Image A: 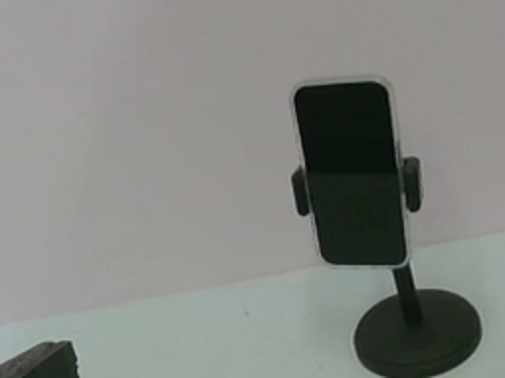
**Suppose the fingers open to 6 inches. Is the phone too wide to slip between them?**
No.

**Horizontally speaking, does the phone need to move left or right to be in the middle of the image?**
left

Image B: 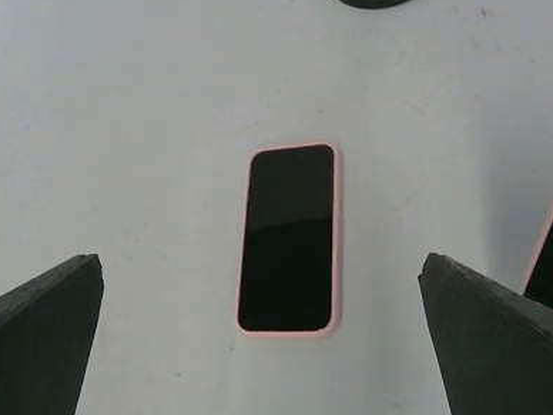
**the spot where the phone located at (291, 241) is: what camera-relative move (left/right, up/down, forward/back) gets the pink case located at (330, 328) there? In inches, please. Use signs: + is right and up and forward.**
[-1.0, 2.3, 1.2]

